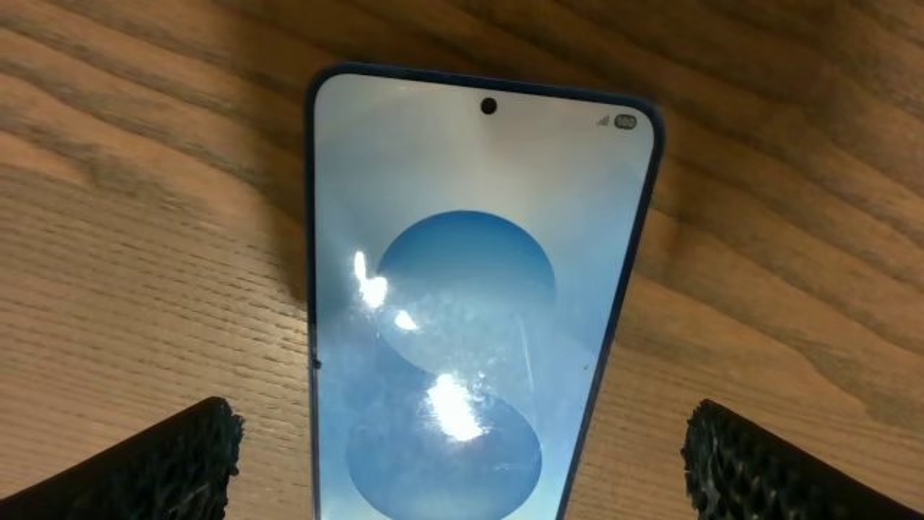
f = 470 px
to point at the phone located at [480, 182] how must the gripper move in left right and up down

4 mm to the right; 43 mm up

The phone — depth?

101 mm

